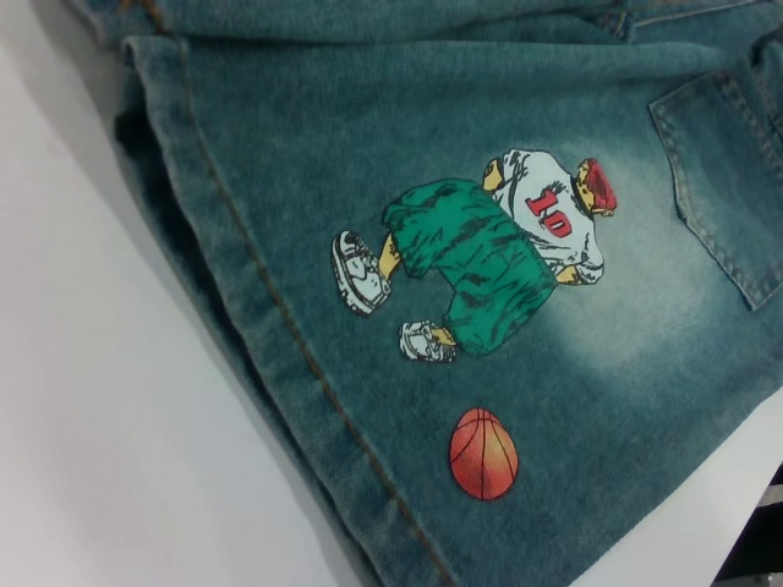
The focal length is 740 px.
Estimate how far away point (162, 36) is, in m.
0.179
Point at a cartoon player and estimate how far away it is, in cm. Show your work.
Pixel: (512, 237)
Edge pixels: (438, 181), (526, 319)
Apparent size = sqrt((526 - 438)^2 + (319 - 181)^2) = 164 px
Physical size: about 5.6 cm
Distance from the camera = focal length * physical size / apparent size = 740 * 5.6 / 164 = 25.3 cm
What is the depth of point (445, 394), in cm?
22.1
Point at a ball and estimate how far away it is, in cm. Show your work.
Pixel: (482, 455)
Edge pixels: (462, 417), (501, 495)
Apparent size = sqrt((501 - 462)^2 + (495 - 417)^2) = 87 px
Physical size: about 2.6 cm
Distance from the camera = focal length * physical size / apparent size = 740 * 2.6 / 87 = 22.1 cm
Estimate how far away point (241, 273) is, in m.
0.187
